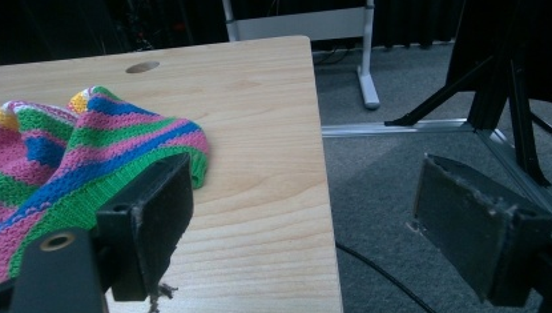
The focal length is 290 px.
[request] Point to the cloth, then give the depth in mm.
[reply] (73,157), 169 mm
[request] What's the distance to the spot at pixel (23,133) from the camera position? Tell me briefly.
[reply] The camera is 175 mm from the spot at pixel (23,133).
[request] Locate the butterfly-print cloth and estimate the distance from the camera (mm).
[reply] There isn't a butterfly-print cloth in this view.
[request] i need the depth for the spot at pixel (303,291)
Tell me briefly.
[reply] 134 mm or so.
